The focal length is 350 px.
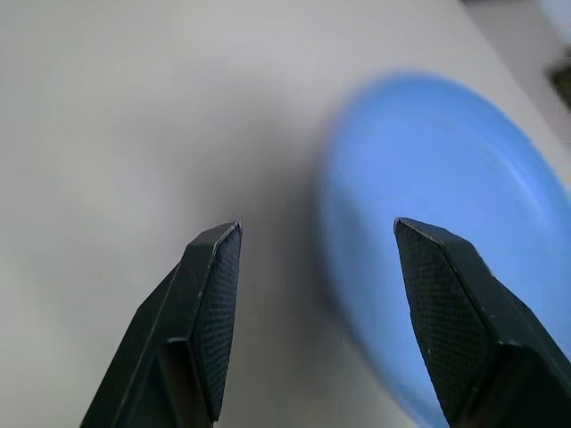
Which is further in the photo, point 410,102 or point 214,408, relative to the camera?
point 410,102

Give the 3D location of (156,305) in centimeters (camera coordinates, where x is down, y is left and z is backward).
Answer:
(1.7, 2.3, -6.5)

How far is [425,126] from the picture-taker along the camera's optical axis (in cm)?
21.9

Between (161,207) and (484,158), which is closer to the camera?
(161,207)

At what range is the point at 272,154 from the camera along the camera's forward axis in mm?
165

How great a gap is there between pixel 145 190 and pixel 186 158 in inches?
0.89

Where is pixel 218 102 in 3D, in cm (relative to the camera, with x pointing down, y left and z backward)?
(-5.3, 3.0, -16.5)

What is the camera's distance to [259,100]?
0.176 meters

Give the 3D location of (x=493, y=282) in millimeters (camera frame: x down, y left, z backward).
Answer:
(13, -40, -65)

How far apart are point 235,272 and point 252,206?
5.8 cm

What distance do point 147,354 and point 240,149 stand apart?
115 millimetres

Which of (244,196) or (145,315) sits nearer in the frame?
(145,315)

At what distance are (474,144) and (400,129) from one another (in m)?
0.065

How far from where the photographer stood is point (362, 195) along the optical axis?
0.169 meters

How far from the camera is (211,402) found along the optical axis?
68 millimetres

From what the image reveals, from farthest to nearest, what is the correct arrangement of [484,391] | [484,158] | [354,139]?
[484,158]
[354,139]
[484,391]

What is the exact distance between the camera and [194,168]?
147 mm

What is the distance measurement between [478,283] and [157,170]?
0.118 metres

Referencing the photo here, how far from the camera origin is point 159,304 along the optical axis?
0.214 ft

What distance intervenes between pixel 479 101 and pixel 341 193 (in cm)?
14.8

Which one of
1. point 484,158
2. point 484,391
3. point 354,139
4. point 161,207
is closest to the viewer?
point 484,391

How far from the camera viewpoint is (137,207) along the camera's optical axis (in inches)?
5.15

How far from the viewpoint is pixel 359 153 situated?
180 mm
